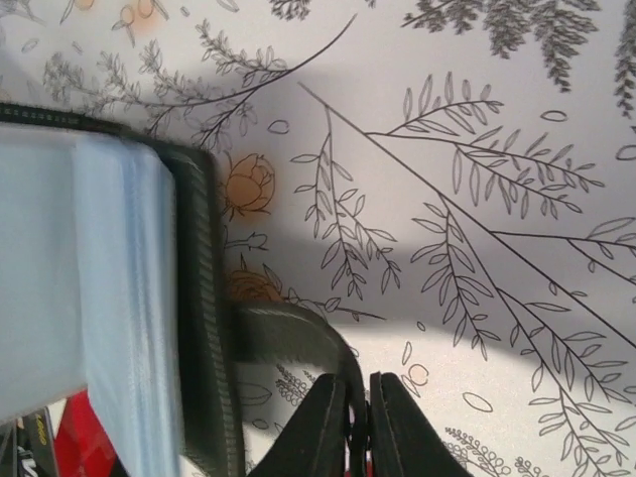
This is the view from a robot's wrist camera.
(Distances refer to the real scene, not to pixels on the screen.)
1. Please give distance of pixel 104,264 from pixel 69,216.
Approx. 2.1 centimetres.
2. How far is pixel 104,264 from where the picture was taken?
Approx. 12.0 centimetres.
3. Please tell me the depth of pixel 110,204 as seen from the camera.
Approx. 11.2 centimetres.
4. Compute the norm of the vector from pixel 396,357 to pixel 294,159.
Approx. 6.2 centimetres.
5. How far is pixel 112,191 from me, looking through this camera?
Approx. 11.0 centimetres.
